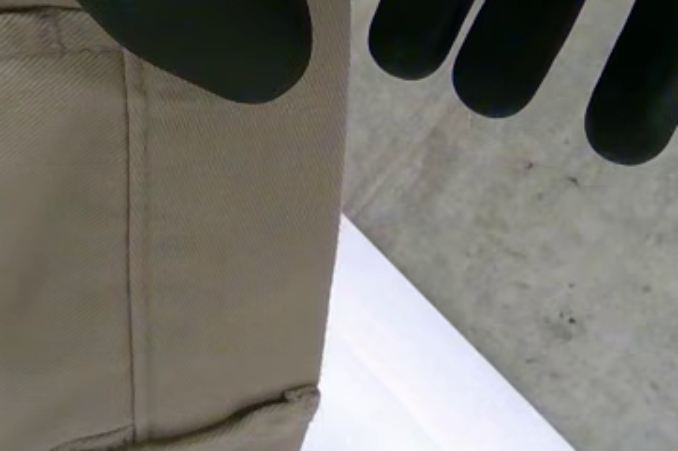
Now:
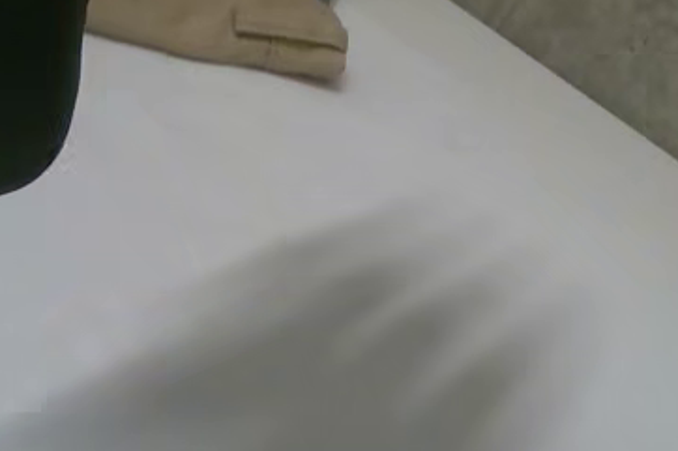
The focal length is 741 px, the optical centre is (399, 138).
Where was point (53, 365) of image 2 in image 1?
out of view
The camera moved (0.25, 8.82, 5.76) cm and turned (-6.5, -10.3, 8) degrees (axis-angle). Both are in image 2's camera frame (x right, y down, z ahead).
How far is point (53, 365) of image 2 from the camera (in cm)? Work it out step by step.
Match in image 1: out of view, so can't triangulate
Depth ≈ 25.2 cm
